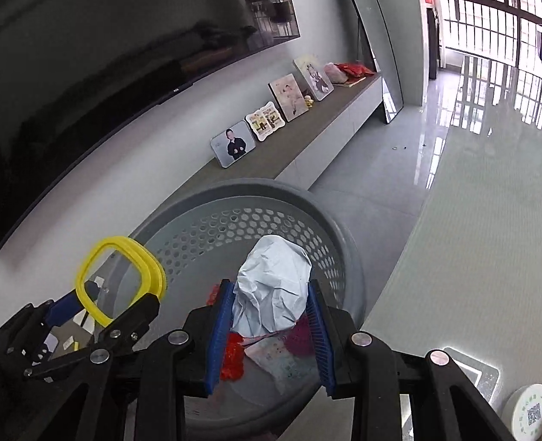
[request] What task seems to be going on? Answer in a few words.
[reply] Throwing away crumpled paper
[request] Could you work out the distance between the spot at pixel <484, 222> and the wall-mounted television seen at <97, 44> in meters?
[reply] 0.815
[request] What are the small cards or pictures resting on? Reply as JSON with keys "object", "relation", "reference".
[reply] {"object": "small cards or pictures", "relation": "on", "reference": "long narrow shelf"}
[request] Which is nearest the camera out of the wall-mounted television seen at <97, 44> and the spot at pixel <261, 142>?
[reply] wall-mounted television seen at <97, 44>
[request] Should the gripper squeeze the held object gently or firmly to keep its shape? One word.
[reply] Gently
